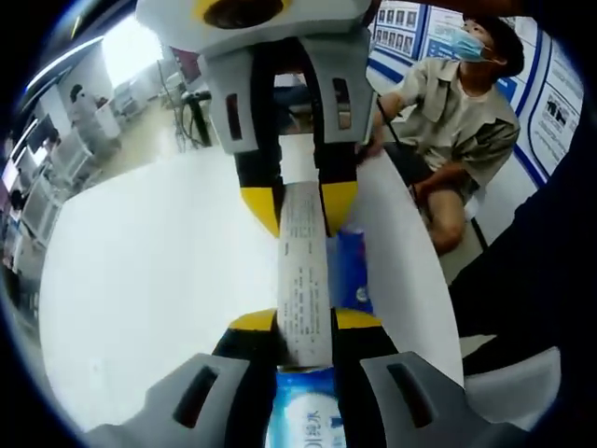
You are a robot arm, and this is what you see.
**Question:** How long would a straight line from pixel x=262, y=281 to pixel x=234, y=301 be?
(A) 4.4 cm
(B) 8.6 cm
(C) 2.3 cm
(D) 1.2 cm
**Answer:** A

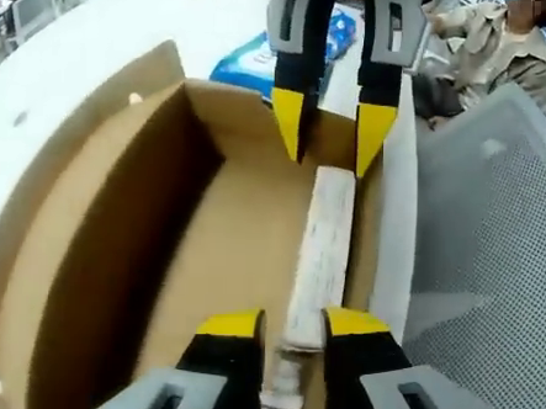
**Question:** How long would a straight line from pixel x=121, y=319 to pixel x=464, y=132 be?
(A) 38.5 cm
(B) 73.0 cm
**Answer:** A

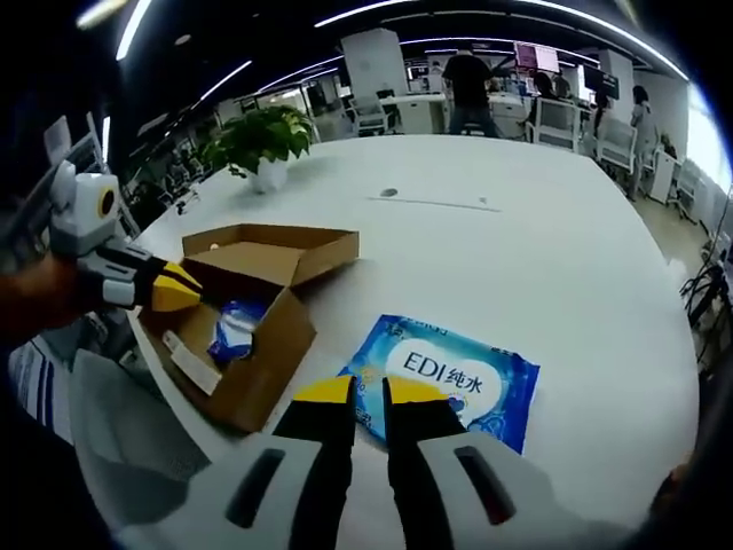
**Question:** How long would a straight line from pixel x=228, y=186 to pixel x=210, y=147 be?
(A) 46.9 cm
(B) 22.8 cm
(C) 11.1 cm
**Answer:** A

